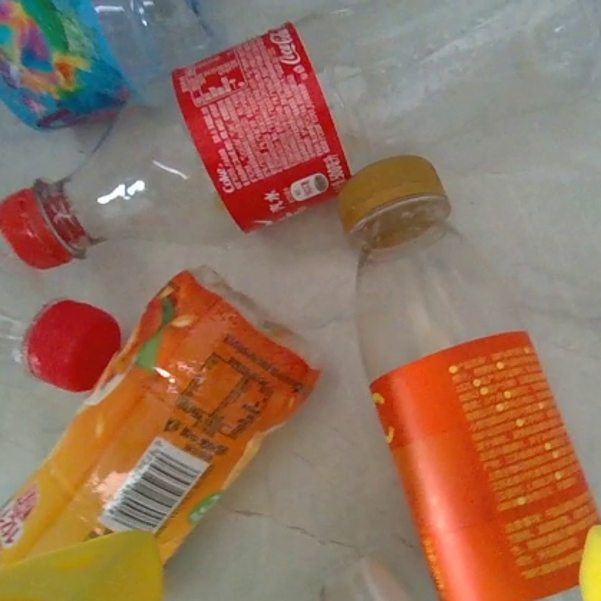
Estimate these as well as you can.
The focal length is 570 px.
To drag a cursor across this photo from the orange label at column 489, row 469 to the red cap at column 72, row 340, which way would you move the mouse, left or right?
left

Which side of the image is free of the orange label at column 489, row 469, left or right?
left

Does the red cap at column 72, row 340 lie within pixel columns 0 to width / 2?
yes

